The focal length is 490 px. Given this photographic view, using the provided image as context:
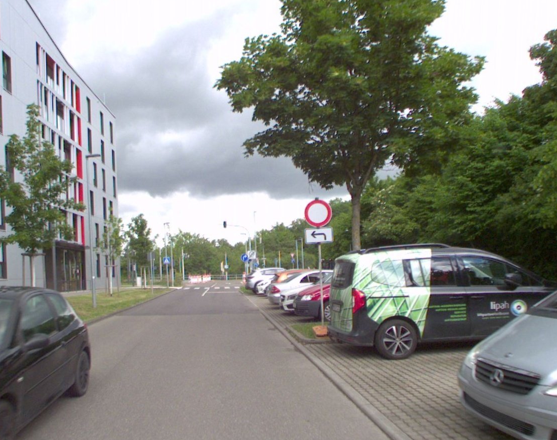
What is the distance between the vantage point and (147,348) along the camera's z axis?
377 inches

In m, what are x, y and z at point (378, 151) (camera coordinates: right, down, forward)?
(2.13, -1.47, 11.61)

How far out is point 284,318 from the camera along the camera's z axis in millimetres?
15386

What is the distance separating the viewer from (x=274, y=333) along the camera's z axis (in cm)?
1220

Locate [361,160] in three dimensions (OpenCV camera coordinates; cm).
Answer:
(189, -137, 1239)

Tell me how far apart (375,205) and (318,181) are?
17489 mm

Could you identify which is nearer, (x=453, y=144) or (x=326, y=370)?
(x=326, y=370)

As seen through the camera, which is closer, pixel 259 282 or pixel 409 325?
pixel 409 325

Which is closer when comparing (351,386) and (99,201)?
(351,386)

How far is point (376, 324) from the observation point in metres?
8.11

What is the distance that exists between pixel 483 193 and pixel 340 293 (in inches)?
544

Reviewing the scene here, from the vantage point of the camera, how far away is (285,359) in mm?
8535

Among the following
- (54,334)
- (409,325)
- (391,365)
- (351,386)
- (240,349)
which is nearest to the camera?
(54,334)

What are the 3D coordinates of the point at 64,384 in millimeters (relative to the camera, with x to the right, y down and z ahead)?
(-2439, 1844, 5086)

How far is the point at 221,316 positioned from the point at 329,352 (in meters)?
8.49

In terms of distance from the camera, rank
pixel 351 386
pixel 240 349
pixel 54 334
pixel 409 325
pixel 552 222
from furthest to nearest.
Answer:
pixel 552 222, pixel 240 349, pixel 409 325, pixel 351 386, pixel 54 334

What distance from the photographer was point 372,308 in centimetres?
813

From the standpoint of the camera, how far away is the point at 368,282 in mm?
8260

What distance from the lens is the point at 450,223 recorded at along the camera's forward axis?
21.7 meters

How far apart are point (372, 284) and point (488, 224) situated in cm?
1369

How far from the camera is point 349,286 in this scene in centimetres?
827

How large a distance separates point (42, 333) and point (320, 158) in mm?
10442

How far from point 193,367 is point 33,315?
3556 mm
